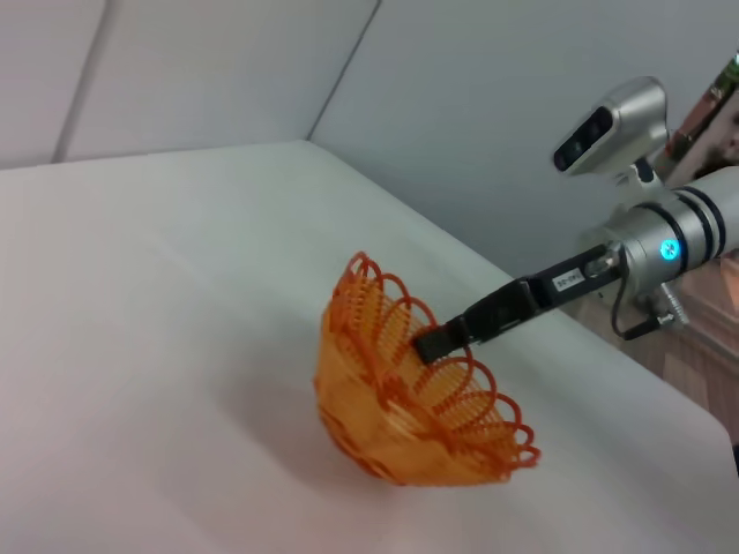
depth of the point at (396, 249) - 0.73 meters
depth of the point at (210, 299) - 0.48 meters
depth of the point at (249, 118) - 0.74 meters
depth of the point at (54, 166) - 0.52 meters
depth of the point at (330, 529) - 0.36 meters
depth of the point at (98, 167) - 0.56 meters
